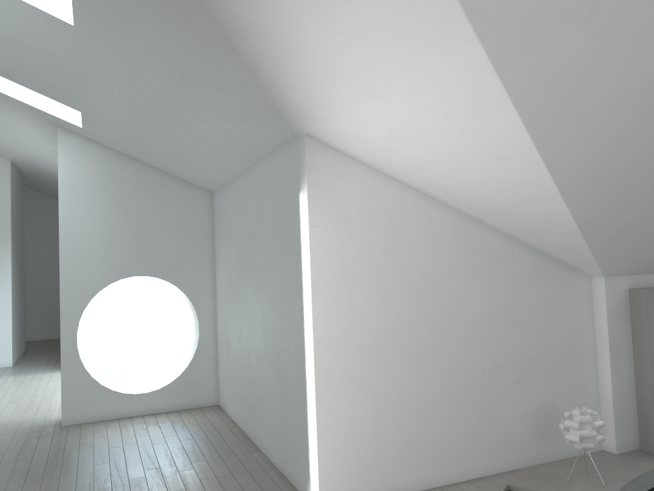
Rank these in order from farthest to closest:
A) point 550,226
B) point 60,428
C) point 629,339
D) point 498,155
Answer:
point 60,428 → point 629,339 → point 550,226 → point 498,155

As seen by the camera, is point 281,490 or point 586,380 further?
point 586,380

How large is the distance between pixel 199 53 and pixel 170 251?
154 inches

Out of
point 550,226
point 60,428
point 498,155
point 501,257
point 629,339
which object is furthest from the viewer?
point 60,428

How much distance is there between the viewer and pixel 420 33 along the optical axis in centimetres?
240

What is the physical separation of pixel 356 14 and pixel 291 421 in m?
3.12

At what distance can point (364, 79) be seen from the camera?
2.95 meters

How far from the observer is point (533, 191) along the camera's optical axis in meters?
3.59

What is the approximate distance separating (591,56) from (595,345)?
315 cm

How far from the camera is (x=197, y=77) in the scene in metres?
3.70

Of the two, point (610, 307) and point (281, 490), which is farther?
point (610, 307)

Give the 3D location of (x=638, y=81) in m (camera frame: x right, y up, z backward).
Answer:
(1.53, 0.72, -2.78)

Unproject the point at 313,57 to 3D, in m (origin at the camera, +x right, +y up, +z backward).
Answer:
(-0.07, 0.88, -2.91)

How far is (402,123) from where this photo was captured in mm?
3305

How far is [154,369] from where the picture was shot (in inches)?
374

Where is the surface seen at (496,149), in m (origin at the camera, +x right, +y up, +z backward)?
(0.96, 0.44, -3.21)

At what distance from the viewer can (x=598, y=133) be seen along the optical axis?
306cm

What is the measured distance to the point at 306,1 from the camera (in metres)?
2.46

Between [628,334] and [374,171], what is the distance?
2.69 metres

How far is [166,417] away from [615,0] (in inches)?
235

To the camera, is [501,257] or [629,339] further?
[629,339]

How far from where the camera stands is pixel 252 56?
10.3 ft

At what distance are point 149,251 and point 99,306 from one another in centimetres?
410
